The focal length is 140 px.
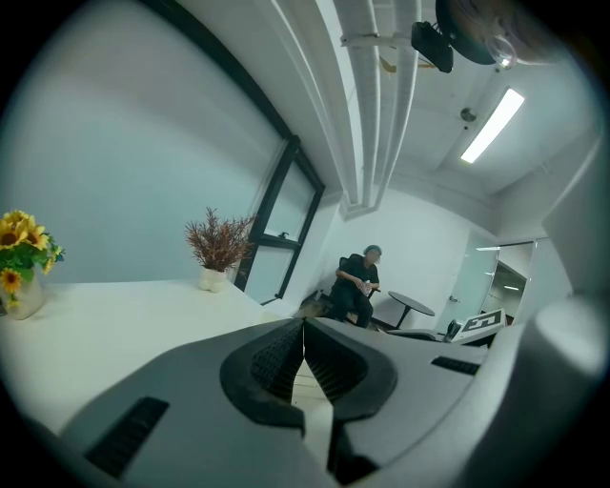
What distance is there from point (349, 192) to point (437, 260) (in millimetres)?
2031

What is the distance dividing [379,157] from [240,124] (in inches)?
107.30

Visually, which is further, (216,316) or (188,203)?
(188,203)

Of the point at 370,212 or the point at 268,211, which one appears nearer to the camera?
the point at 268,211

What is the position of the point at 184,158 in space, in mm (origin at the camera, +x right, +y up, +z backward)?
(-578, 421, -517)

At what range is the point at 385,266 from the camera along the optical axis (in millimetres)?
2372

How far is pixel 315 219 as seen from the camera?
1.89 m

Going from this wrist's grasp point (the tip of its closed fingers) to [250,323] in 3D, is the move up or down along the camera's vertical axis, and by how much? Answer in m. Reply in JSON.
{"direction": "down", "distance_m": 0.174}

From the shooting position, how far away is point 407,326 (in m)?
2.11

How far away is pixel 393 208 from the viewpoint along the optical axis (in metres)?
2.39

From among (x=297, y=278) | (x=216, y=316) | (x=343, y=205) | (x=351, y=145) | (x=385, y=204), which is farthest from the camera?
(x=385, y=204)

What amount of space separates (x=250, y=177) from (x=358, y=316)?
6.228 feet

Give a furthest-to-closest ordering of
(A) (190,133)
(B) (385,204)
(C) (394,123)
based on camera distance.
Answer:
1. (B) (385,204)
2. (C) (394,123)
3. (A) (190,133)

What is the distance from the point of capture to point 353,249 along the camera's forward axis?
2610 mm

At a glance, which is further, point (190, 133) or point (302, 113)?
point (302, 113)

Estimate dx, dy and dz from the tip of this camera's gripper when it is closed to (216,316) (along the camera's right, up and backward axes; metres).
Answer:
(-0.246, -0.143, -0.226)

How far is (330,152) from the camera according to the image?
3.502 feet

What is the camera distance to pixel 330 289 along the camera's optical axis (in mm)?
2690

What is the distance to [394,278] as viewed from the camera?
2.30m

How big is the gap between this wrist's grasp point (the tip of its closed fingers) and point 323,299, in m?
2.75

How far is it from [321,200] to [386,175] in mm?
856

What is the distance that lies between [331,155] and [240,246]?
1.12m

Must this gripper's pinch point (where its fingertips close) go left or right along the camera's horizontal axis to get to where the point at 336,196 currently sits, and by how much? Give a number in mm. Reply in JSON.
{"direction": "right", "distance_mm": 427}

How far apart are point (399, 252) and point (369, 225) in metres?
0.74

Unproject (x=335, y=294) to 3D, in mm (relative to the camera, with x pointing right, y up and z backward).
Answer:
(420, -670, -1863)

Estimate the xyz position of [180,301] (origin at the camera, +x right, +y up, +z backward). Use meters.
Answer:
(-0.341, -0.156, -0.313)

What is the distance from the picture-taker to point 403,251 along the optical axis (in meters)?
2.28
